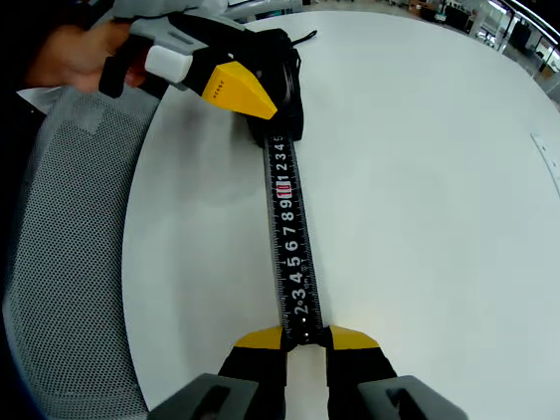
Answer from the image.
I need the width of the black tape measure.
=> approximately 2.2 centimeters
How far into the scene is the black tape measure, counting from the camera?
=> approximately 11.8 centimeters
